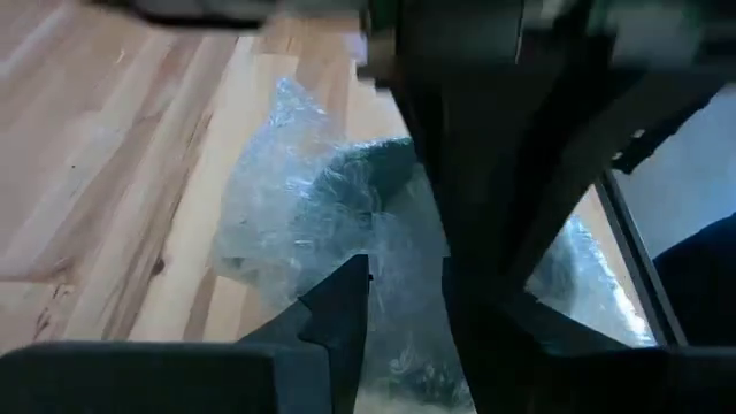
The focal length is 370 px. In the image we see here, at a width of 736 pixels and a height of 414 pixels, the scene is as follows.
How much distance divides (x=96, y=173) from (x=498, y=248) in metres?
0.244

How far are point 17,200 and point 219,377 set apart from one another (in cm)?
26.1

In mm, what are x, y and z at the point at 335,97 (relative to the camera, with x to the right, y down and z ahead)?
(-29, -91, 298)

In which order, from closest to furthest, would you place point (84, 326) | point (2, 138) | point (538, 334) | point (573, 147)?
1. point (538, 334)
2. point (573, 147)
3. point (84, 326)
4. point (2, 138)

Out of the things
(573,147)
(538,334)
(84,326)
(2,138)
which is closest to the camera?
(538,334)

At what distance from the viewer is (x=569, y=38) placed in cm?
8.1

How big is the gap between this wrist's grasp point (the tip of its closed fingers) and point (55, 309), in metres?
0.183

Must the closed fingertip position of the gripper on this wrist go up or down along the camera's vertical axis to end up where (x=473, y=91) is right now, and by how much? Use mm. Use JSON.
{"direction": "up", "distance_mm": 45}

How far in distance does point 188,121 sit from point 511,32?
250 mm

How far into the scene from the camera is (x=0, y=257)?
0.194 metres

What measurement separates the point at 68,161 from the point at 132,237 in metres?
0.077

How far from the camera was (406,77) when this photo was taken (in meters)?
0.077

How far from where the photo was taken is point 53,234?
204mm

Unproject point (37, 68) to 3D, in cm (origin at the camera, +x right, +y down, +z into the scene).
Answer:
(-25.1, -10.7, 27.7)

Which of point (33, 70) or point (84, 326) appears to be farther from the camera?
point (33, 70)

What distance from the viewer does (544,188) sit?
0.319ft

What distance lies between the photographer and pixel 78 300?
0.185m

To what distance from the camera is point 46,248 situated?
0.652 feet

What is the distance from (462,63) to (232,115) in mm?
235

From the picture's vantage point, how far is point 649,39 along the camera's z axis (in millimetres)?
79

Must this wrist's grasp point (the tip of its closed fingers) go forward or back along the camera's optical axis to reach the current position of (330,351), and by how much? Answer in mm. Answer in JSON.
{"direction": "back", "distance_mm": 49}

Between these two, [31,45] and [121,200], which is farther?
[31,45]

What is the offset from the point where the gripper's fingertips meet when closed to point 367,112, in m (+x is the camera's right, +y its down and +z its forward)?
(-0.013, -0.096, 0.183)

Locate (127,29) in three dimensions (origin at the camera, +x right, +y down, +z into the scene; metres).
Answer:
(-0.211, -0.156, 0.318)

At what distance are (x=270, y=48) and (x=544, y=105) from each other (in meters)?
0.296

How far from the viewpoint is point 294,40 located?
33.7 centimetres

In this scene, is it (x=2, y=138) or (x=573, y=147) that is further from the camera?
(x=2, y=138)
